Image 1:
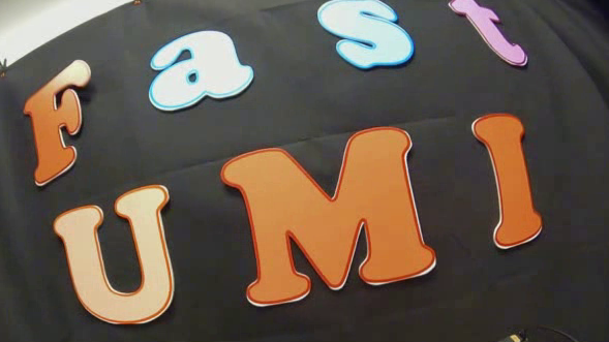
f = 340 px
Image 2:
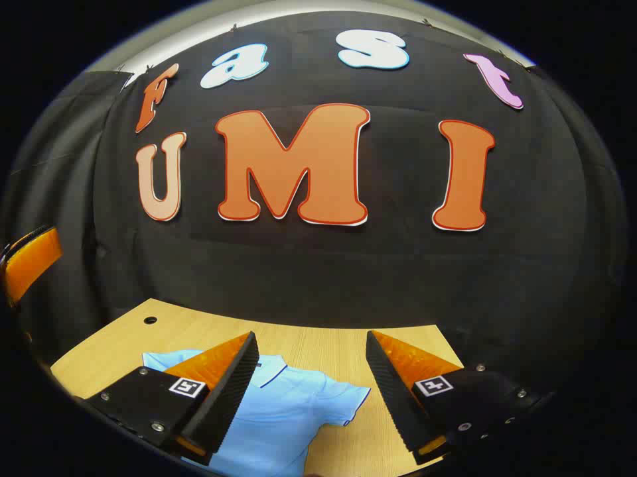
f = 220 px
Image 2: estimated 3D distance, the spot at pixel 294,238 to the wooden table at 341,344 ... 34.8 cm
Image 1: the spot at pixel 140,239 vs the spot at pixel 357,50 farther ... The spot at pixel 357,50
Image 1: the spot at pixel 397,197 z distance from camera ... 59.8 cm
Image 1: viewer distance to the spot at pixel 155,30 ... 70.9 cm
